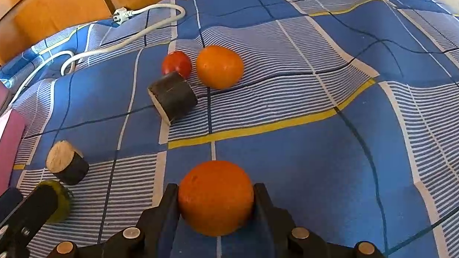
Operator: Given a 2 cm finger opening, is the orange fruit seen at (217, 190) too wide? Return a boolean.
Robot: true
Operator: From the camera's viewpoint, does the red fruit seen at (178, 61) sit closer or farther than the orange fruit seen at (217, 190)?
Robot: farther
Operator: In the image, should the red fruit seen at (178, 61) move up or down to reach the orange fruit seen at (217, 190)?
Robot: down
